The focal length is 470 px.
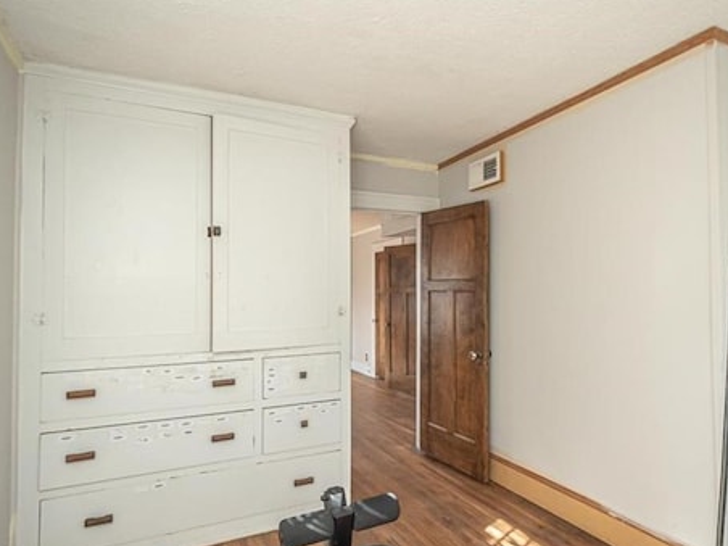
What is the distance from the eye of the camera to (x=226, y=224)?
274 cm

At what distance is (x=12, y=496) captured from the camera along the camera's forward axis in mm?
2323

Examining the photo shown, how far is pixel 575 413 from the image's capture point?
107 inches

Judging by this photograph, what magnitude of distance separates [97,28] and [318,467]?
2.57m

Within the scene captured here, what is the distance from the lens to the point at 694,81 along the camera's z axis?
6.59 feet

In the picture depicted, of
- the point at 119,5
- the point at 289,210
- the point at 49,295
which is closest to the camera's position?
the point at 119,5

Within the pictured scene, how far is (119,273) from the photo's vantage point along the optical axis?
2546 mm

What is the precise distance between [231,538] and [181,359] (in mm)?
1041

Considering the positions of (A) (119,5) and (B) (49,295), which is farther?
(B) (49,295)

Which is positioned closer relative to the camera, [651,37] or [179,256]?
[651,37]

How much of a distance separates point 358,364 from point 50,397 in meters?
6.13

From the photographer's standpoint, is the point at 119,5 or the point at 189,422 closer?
the point at 119,5

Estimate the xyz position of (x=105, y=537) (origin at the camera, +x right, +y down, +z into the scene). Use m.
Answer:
(-1.29, 1.32, 2.50)

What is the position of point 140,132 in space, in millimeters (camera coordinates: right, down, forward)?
(-1200, -764, 2590)

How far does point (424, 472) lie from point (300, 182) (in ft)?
7.82

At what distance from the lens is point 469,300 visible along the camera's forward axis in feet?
11.6

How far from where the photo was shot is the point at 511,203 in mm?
3283

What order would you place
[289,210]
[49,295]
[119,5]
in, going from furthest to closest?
[289,210]
[49,295]
[119,5]

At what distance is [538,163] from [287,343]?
2004 millimetres

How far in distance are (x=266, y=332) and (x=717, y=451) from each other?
2.33 metres

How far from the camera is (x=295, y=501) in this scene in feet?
9.41

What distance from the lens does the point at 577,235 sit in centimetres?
270

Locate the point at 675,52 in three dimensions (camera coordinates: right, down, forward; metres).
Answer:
(1.48, -1.04, 2.06)
